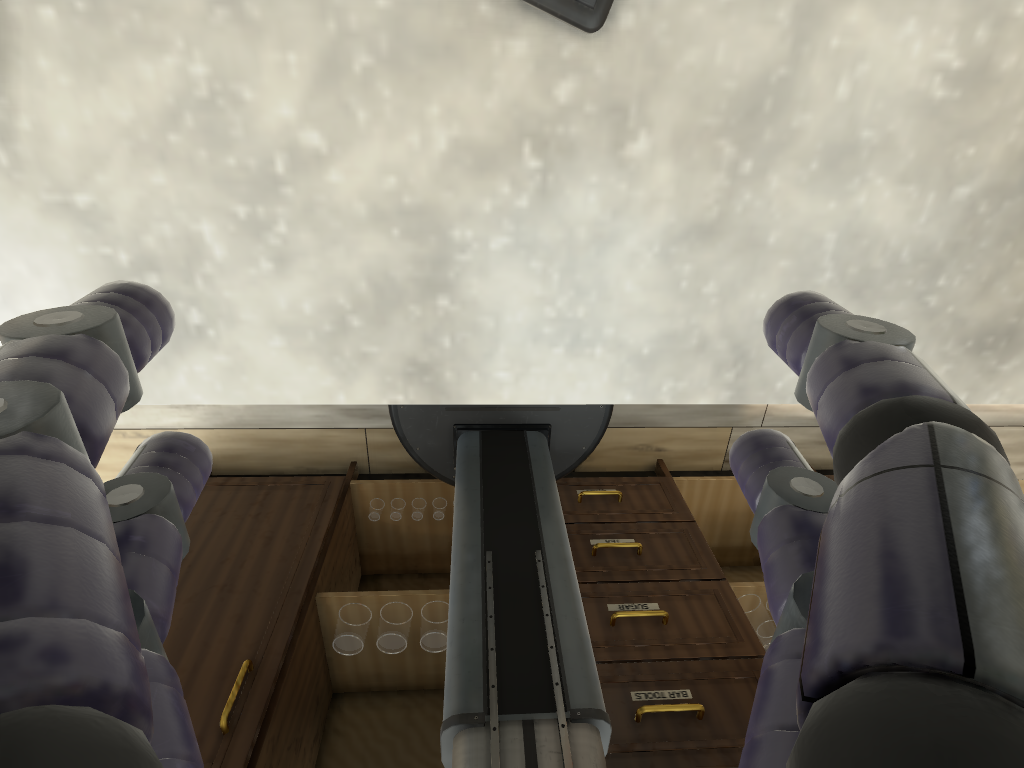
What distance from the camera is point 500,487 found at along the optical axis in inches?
46.87

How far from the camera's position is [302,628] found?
1.193 metres

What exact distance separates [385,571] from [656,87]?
1.773 meters

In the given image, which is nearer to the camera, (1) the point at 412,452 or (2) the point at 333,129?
(2) the point at 333,129

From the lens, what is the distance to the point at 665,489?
1.633 meters

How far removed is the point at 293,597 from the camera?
4.050 ft

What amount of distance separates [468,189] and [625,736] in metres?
1.027

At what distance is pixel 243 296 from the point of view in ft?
1.250

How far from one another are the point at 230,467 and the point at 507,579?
3.898ft

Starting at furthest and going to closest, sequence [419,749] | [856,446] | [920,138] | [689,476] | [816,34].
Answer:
[689,476] > [419,749] > [920,138] > [816,34] > [856,446]

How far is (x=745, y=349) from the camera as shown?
425 mm

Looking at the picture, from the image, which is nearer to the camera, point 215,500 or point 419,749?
point 419,749

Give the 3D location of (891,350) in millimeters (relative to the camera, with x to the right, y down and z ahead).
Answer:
(75, -7, 106)

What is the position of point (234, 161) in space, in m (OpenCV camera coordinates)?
(-0.177, -0.142, 0.341)

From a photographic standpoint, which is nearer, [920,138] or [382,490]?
[920,138]

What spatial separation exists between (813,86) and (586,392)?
25.4cm

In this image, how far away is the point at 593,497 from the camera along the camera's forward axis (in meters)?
1.593

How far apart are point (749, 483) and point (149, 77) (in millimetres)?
389

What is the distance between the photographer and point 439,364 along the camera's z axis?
0.415m

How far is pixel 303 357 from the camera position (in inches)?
15.95

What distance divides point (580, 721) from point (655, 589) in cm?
60.5

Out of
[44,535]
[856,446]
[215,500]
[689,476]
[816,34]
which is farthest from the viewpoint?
[689,476]

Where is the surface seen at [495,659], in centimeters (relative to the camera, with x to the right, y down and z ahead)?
(-2.5, 41.9, 81.5)
